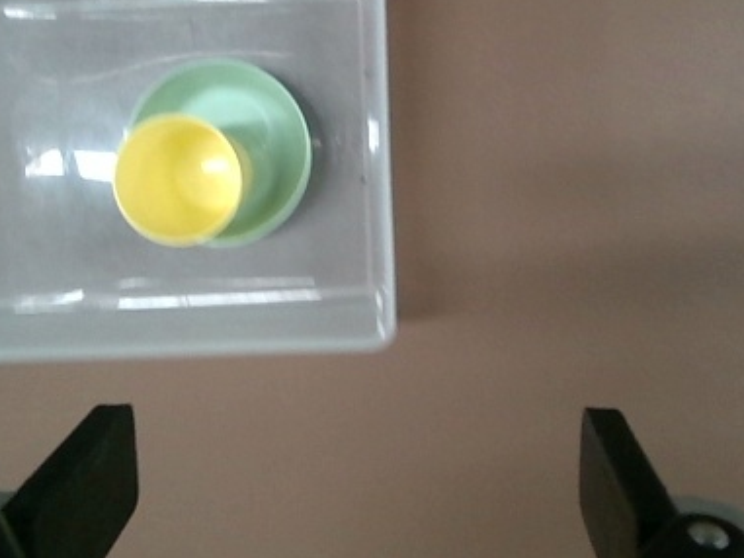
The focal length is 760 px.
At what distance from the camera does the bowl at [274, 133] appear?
54 cm

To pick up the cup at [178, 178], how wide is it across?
7 cm

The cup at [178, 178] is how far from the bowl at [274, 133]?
9 cm

